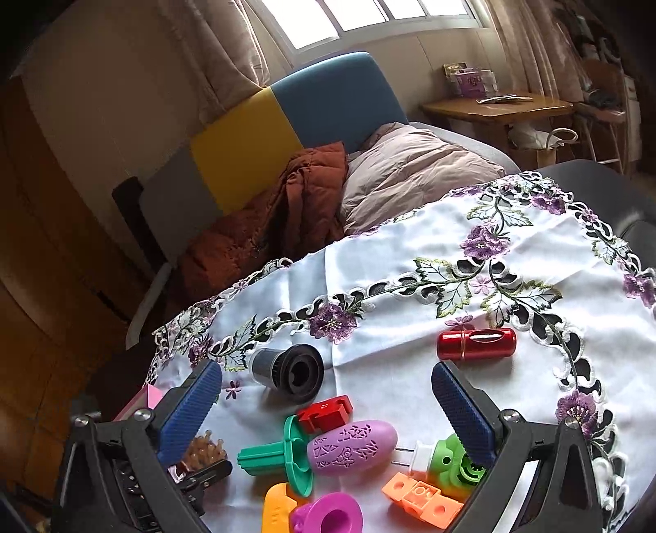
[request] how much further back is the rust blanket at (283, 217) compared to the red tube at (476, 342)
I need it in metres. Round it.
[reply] 0.44 metres
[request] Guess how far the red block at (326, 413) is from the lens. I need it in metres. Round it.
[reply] 0.19 metres
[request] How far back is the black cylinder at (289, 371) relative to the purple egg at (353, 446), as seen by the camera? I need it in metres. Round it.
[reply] 0.05 metres
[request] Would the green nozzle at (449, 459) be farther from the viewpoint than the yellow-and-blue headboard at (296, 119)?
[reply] nope
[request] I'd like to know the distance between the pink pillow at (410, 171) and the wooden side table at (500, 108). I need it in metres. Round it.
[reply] 0.57 metres
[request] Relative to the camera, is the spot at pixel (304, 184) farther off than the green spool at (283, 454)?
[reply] yep
